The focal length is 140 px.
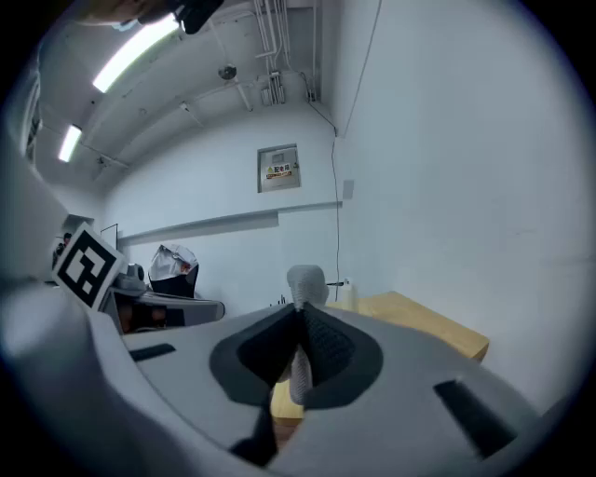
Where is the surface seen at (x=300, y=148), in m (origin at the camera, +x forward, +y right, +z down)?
(1.431, 0.020, -0.966)

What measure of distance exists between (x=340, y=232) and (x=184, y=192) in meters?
2.016

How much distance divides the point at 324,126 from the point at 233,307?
243.1 centimetres

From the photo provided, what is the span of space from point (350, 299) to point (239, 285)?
1.405 meters

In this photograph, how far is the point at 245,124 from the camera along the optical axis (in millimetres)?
1543

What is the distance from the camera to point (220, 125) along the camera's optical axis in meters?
1.589

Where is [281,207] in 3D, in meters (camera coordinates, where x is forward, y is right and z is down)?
(1.386, -0.169, -0.275)

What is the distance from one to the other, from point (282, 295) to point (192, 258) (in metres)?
0.960

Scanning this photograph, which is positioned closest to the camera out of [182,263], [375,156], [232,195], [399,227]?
[399,227]

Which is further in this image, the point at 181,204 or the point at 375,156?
the point at 181,204

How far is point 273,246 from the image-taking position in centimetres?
150.2

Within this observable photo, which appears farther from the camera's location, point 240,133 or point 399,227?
point 240,133

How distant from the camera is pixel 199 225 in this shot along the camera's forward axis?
160.8 centimetres

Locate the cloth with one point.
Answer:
(305, 279)

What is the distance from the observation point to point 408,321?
0.402 meters

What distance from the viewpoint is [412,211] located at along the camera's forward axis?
1.745ft

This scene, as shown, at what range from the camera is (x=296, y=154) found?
1471 mm

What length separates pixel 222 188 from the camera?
1.475 m
